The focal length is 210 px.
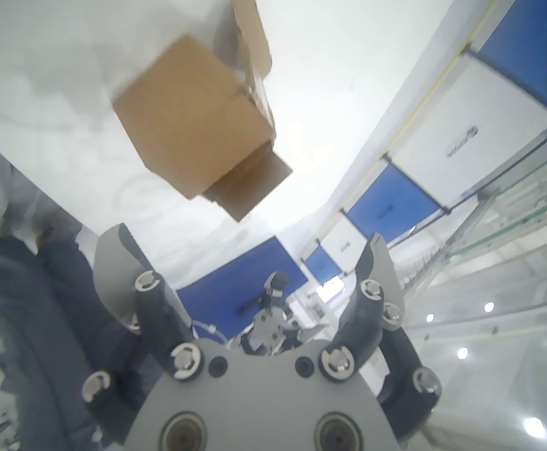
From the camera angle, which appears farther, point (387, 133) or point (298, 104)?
point (387, 133)

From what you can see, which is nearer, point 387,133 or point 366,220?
point 387,133

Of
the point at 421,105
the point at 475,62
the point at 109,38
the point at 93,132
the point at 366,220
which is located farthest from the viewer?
the point at 366,220

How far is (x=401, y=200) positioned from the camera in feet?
9.74

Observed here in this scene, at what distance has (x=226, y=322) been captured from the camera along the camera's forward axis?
61.5 centimetres

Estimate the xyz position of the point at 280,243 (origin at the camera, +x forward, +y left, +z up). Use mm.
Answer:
(742, -55, -64)

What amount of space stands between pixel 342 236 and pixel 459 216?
2.25 m

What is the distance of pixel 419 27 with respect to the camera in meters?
0.29

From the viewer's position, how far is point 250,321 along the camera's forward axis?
638 millimetres

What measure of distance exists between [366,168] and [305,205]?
2.85 meters

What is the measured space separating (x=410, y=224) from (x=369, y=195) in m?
0.74

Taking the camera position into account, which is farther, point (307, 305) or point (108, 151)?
point (307, 305)

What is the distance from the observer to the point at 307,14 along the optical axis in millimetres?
190

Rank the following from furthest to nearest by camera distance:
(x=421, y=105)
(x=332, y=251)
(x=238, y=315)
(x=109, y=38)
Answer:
(x=332, y=251) → (x=421, y=105) → (x=238, y=315) → (x=109, y=38)

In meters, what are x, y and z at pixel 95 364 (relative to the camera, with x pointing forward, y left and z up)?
(0.586, 0.522, -0.428)

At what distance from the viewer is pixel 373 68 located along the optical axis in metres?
0.32

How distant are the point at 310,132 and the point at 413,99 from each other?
261.9 centimetres

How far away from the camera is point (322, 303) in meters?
5.50

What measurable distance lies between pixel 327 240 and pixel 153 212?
15.051ft

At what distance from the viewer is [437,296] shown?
4.54m

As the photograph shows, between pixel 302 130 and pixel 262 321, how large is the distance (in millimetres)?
349

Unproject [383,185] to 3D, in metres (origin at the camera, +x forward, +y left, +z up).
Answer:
(3.096, -1.812, 0.612)

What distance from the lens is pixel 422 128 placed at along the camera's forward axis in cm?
242.2
